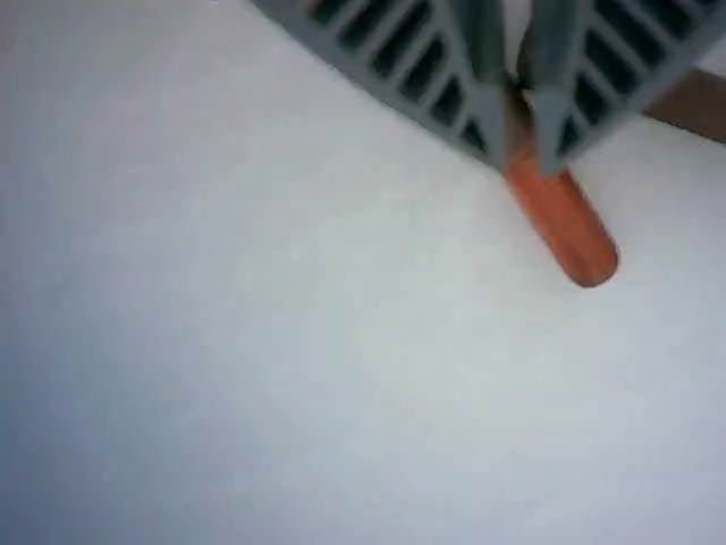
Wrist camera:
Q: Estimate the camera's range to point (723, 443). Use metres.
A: 0.143m.
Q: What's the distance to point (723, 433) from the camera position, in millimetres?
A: 144mm.
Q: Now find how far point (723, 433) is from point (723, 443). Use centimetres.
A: 0.3cm.
